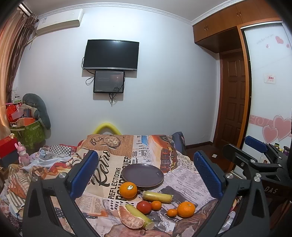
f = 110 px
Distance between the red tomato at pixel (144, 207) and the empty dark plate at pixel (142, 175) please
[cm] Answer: 21.9
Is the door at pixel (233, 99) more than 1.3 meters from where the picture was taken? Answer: yes
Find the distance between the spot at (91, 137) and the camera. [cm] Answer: 76.3
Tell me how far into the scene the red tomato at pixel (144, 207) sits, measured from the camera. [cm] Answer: 27.5
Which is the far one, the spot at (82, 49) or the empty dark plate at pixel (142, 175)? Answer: spot at (82, 49)
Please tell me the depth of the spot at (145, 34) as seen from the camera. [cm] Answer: 140.8
